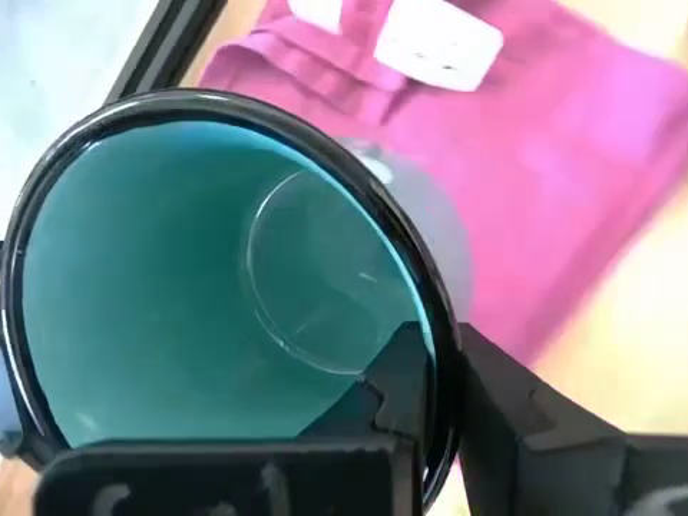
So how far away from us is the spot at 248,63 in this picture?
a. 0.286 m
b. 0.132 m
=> a.
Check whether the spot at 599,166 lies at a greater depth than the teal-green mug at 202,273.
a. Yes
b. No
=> a.
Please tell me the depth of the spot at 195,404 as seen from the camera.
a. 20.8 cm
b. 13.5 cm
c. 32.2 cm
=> b.
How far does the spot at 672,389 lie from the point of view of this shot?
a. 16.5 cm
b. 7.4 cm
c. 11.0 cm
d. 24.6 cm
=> d.
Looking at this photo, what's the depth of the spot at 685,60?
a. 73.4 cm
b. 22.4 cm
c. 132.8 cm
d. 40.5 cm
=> b.
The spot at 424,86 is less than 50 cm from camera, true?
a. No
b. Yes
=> b.
